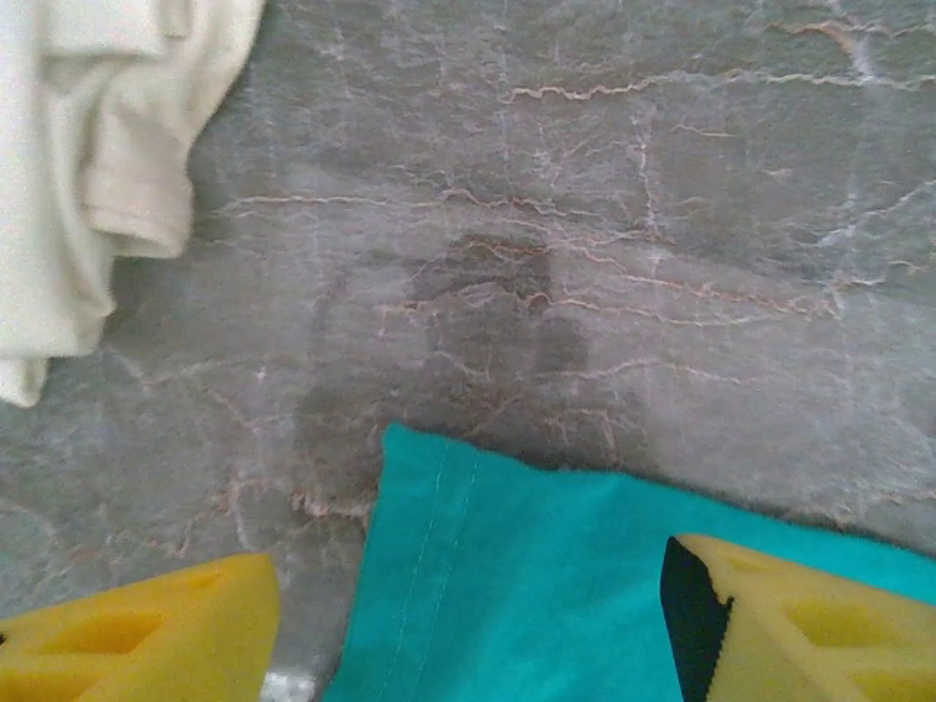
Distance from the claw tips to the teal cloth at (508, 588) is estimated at 0.033 m.
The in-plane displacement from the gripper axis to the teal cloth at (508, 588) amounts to 0.009 m to the right and 0.026 m down.
